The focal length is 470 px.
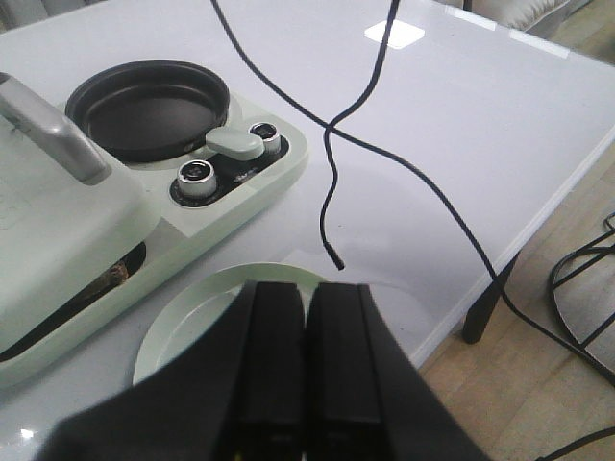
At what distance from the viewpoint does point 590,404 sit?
1200 millimetres

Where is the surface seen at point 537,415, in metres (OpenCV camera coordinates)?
(0.568, 0.511, 1.177)

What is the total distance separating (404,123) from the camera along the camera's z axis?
24.26 inches

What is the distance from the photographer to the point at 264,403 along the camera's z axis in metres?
0.073

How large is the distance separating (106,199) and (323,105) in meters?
0.369

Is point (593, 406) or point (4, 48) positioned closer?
point (4, 48)

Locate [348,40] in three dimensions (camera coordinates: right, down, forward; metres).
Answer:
(0.065, -0.275, 0.772)

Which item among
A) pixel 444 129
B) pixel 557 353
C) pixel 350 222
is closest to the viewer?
pixel 350 222

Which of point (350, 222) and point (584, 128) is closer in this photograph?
point (350, 222)

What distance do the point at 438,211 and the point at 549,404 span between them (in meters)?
0.964

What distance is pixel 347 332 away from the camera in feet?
0.302

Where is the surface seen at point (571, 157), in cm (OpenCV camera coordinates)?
(31.9, -6.2, 57.7)

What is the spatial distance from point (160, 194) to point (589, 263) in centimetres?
131.8

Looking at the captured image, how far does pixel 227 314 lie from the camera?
9.7cm

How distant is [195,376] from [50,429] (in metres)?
0.344

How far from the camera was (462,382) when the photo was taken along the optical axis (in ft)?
4.032

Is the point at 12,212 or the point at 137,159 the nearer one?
the point at 12,212

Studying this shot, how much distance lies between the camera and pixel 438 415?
70 mm

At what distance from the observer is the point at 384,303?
0.427 meters

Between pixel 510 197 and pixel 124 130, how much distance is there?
0.425 m

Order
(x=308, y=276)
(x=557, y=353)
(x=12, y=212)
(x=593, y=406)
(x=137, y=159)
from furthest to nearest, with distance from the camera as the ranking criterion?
(x=557, y=353)
(x=593, y=406)
(x=137, y=159)
(x=308, y=276)
(x=12, y=212)

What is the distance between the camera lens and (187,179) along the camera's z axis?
0.415 meters

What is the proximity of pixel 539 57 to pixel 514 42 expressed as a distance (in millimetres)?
53
